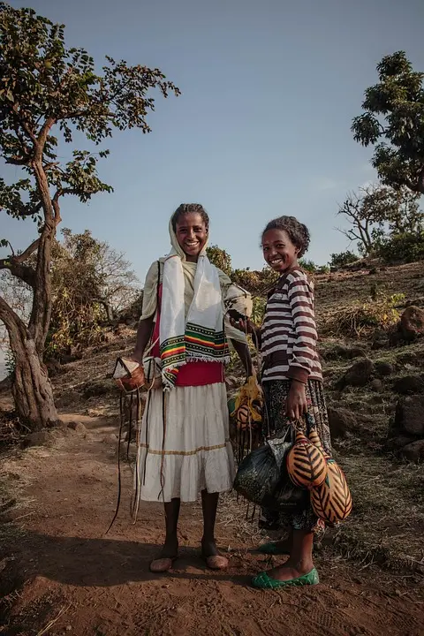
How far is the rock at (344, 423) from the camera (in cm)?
460.2
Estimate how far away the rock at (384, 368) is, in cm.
579.5
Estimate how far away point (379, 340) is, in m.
7.336
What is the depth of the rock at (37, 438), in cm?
565.2
